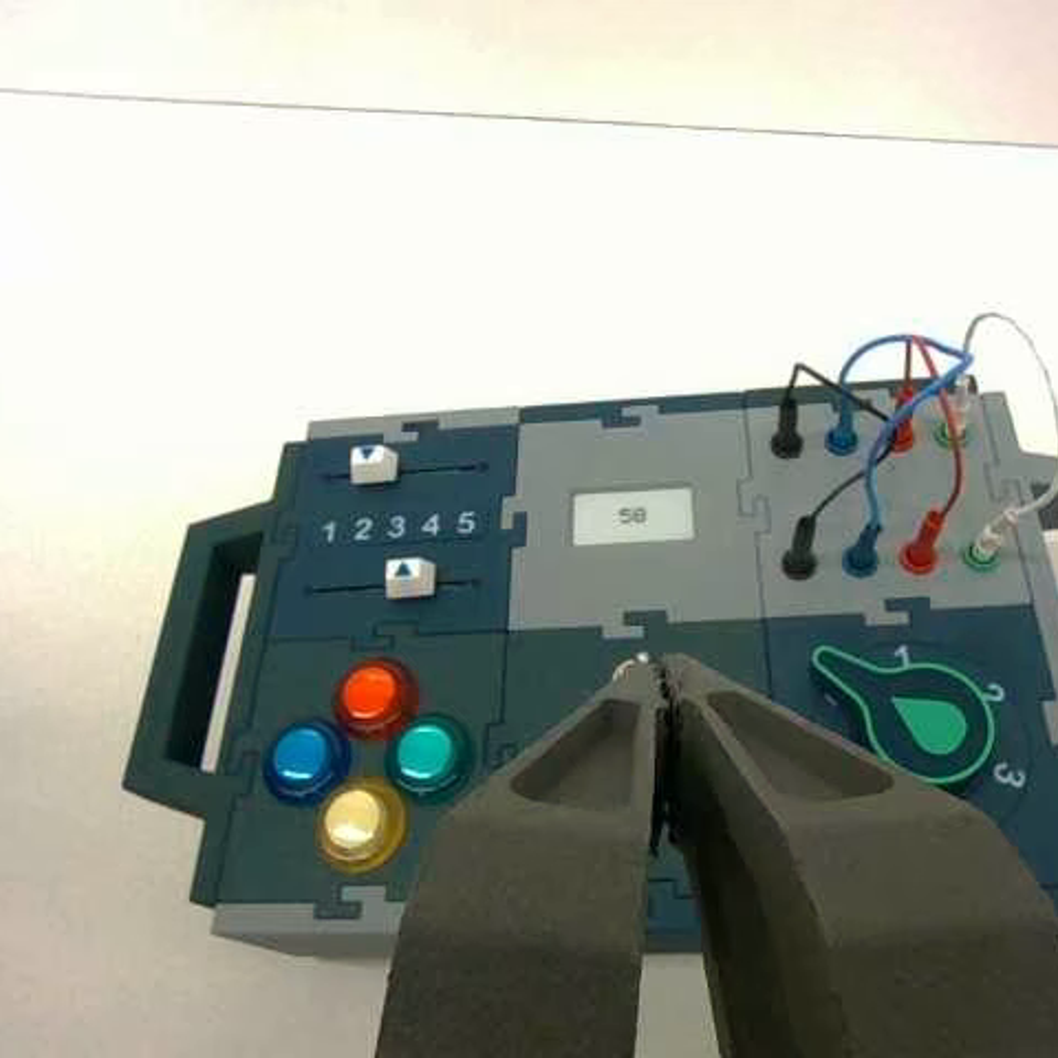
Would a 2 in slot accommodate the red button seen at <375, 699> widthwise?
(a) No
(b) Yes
(b) Yes
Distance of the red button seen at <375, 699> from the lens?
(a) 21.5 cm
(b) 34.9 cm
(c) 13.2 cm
(b) 34.9 cm
